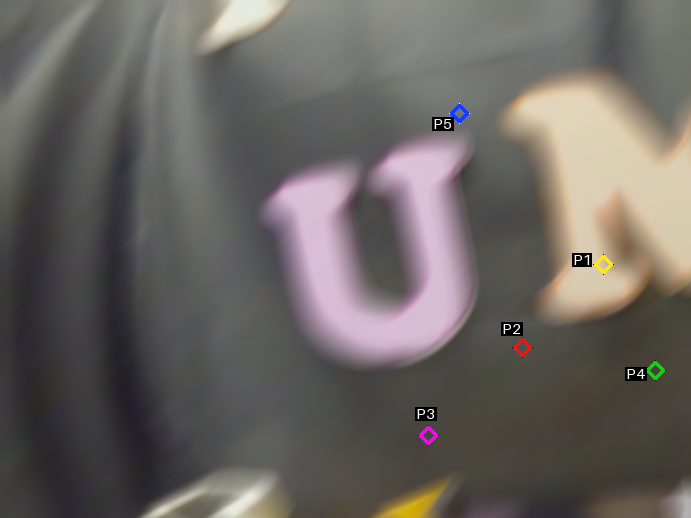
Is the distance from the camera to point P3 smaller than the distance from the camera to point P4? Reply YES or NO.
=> NO
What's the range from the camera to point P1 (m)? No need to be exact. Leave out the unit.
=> 0.58
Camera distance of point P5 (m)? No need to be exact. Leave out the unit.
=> 0.67
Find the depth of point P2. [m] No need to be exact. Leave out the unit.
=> 0.64
